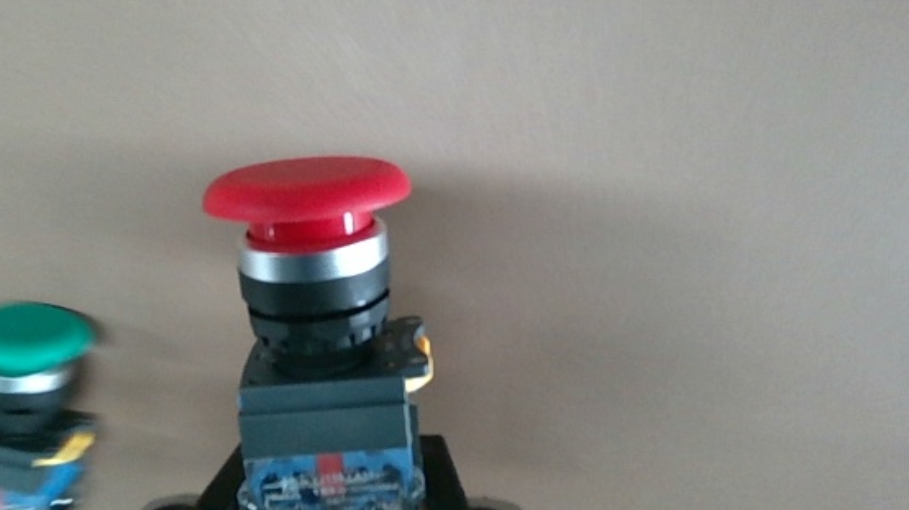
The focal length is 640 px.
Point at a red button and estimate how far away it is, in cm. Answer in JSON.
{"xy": [314, 204], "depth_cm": 12.4}
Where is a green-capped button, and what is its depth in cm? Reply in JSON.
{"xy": [15, 340], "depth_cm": 19.6}
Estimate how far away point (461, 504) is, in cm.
12.3
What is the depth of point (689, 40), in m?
0.200
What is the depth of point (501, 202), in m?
0.211
